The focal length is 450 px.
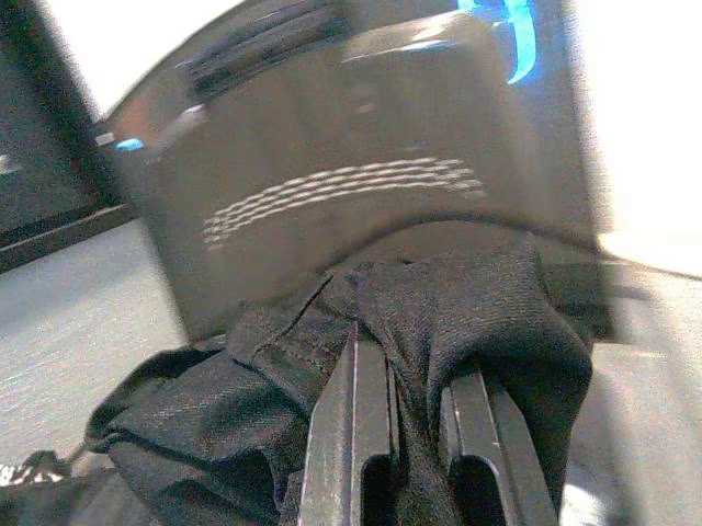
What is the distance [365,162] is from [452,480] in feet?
1.048

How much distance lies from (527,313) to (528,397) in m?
0.018

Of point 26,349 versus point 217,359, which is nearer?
point 217,359

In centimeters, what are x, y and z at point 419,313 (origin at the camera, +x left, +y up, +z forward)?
(-1.4, -1.1, 9.1)

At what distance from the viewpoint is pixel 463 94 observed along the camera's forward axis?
0.318m

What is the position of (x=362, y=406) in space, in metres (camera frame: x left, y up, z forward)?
(-0.002, -0.025, 0.075)

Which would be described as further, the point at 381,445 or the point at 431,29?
the point at 431,29

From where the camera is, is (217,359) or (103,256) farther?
(103,256)

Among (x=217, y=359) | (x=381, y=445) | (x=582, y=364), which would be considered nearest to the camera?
(x=381, y=445)

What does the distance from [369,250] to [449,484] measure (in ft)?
1.084

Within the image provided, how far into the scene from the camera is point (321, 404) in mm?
78

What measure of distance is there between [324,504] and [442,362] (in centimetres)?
3.1

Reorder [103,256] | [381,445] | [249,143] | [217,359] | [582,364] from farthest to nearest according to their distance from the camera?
[103,256], [249,143], [217,359], [582,364], [381,445]

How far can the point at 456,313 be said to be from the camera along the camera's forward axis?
8.6 cm

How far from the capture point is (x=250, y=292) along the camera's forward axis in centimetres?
46.2

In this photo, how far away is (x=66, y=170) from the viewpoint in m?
0.567

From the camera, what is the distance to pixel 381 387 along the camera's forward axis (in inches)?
3.07

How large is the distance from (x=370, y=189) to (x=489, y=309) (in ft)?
0.986

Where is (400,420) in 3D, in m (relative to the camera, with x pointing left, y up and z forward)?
(-0.009, -0.028, 0.078)

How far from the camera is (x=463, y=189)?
34.3 cm

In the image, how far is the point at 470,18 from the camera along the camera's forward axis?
30.1 centimetres

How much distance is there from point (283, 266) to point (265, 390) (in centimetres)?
33.0

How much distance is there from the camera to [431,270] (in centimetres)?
10.9
